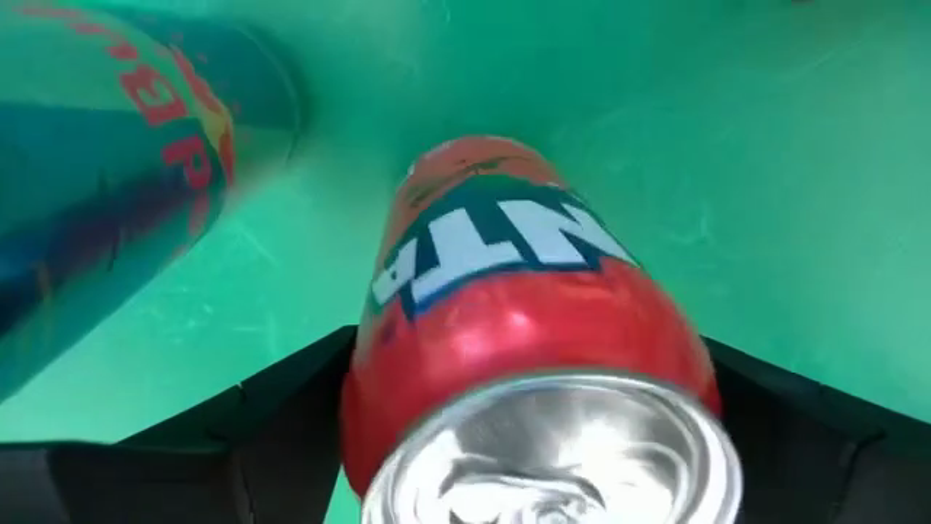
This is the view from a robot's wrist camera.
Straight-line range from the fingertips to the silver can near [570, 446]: 4.5 cm.
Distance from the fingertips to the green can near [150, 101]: 9.2 cm.
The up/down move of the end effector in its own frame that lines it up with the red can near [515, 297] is 2.8 cm up.
